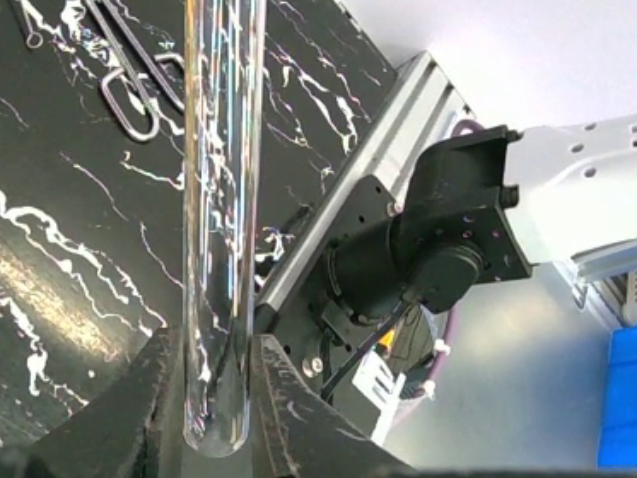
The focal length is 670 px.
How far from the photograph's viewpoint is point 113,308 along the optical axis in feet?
1.17

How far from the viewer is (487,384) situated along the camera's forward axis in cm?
57.7

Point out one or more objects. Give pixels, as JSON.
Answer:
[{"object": "thin clear tube", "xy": [224, 106]}]

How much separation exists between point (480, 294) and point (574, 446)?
0.556 feet

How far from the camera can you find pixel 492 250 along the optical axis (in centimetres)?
38.4

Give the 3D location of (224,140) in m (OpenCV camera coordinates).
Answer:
(-0.018, -0.018, 0.123)

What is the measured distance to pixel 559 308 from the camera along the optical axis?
2.331ft

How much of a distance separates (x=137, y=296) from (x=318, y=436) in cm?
30.0

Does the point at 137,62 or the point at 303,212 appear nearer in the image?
the point at 137,62

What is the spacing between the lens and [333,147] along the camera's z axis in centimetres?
54.5

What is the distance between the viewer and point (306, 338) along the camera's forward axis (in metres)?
0.44

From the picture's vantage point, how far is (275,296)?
440 mm

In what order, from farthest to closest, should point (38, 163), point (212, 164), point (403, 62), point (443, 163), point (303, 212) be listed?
point (403, 62)
point (303, 212)
point (443, 163)
point (38, 163)
point (212, 164)

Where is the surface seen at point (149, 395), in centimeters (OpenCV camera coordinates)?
(-2.6, 2.4, 10.0)

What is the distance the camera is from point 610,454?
2.168 feet

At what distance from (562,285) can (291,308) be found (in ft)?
1.31

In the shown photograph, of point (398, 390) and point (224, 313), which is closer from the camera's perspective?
point (224, 313)

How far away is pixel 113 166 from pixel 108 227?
41 millimetres
